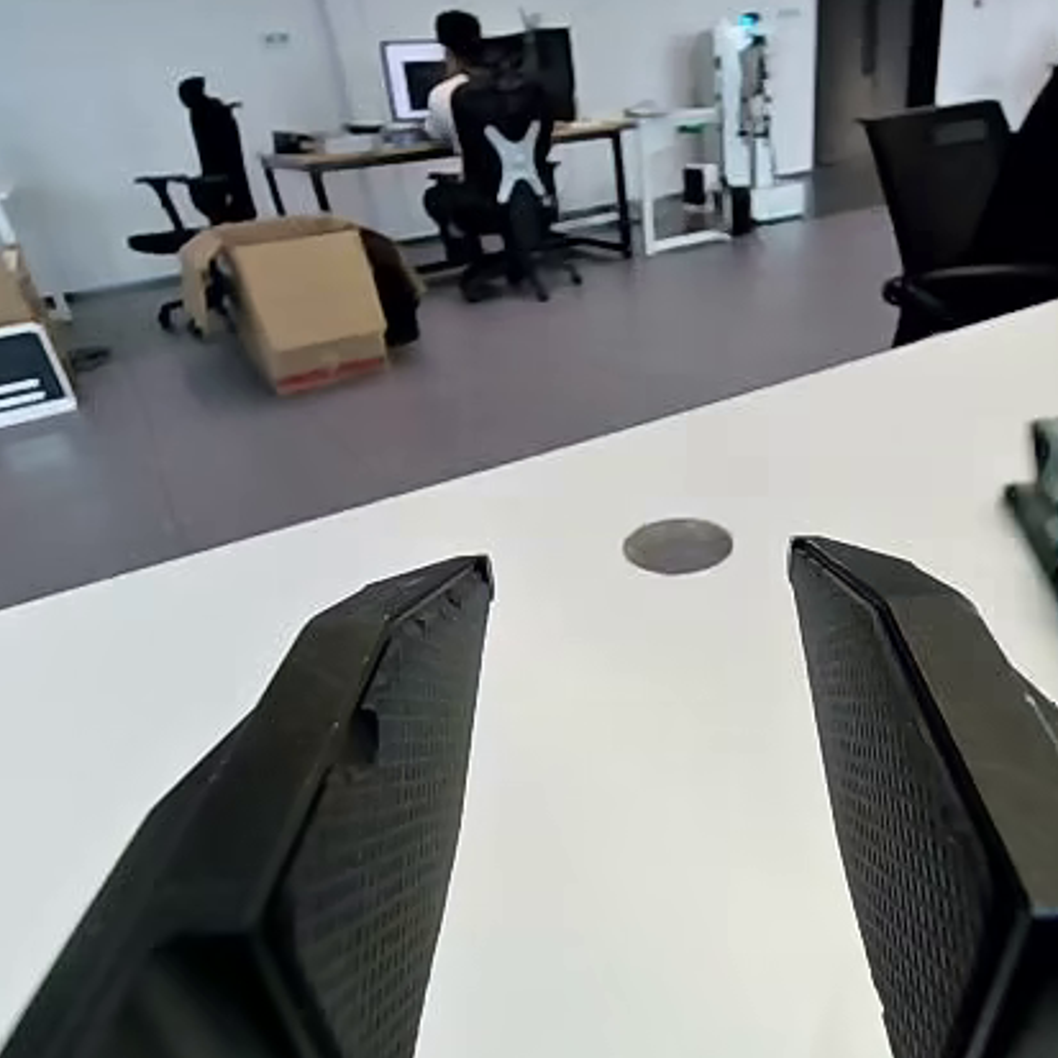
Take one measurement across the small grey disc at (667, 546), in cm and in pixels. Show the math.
True size ≈ 5.6 cm
Edges: (623, 546), (731, 546)
Size in the image = 731 - 623 = 108 px
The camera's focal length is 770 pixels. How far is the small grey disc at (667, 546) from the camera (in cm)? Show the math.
Distance from the camera = focal length · true size / size in the image = 770 · 5.6 / 108 = 39.9 cm
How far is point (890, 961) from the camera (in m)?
0.071
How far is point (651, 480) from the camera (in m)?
0.471
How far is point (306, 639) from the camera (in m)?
0.072
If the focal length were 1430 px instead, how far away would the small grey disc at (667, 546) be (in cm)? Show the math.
Distance from the camera = focal length · true size / size in the image = 1430 · 5.6 / 108 = 74.1 cm
